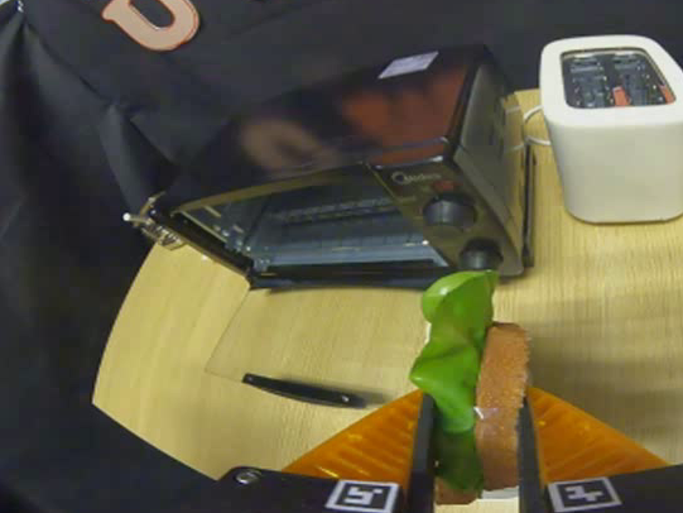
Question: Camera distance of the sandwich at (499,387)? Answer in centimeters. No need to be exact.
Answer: About 13 centimeters.

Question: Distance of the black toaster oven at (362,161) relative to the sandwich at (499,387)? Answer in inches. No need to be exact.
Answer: About 8 inches.

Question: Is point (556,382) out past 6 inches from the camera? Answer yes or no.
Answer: Yes.

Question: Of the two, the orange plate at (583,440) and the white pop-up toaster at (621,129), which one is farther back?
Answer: The white pop-up toaster.

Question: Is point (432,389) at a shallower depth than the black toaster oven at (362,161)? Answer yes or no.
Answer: Yes.

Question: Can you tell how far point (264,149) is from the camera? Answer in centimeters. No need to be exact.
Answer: About 37 centimeters.

